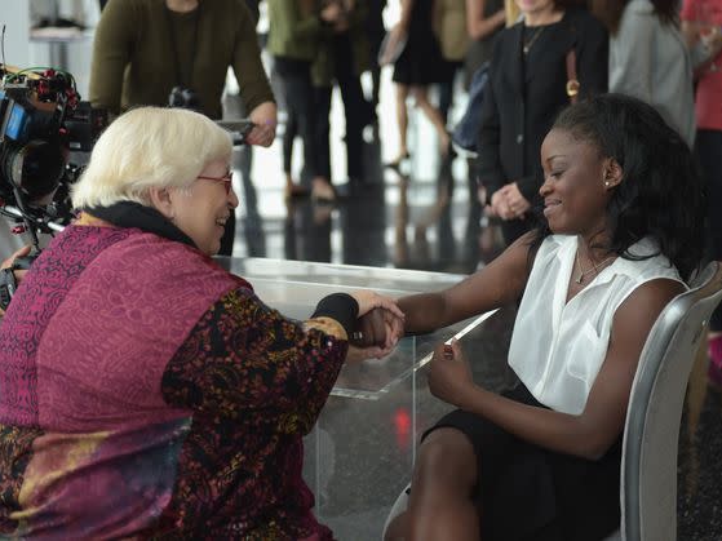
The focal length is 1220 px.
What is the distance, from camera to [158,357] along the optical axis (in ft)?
5.21

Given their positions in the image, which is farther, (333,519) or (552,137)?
(333,519)

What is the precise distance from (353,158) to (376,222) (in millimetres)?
1247

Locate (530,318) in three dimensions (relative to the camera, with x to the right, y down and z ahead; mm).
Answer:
(291, 82, 2095)

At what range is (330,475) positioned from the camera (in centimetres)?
283

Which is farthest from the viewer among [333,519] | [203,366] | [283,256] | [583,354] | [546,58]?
[283,256]

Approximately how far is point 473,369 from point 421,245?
196 cm

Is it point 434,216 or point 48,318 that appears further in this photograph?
point 434,216

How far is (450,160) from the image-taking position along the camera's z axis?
8679 millimetres

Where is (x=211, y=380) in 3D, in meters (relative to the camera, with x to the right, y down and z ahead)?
(-0.20, 0.14, 1.59)

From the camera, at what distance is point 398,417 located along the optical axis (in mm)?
3045

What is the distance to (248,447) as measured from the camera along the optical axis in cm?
169

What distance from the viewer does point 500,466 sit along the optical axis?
1936 mm

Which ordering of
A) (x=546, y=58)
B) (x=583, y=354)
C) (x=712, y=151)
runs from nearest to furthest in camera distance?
(x=583, y=354) < (x=546, y=58) < (x=712, y=151)

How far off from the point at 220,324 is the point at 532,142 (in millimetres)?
1995

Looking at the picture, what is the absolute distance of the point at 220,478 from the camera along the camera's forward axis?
1.67m

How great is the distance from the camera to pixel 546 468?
1913 millimetres

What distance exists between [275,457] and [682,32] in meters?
2.57

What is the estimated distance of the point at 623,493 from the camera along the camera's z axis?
1.72 m

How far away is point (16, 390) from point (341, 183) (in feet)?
20.6

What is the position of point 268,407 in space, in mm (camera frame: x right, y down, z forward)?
(-126, 186, 1656)

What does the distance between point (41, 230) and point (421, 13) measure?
5.88 m
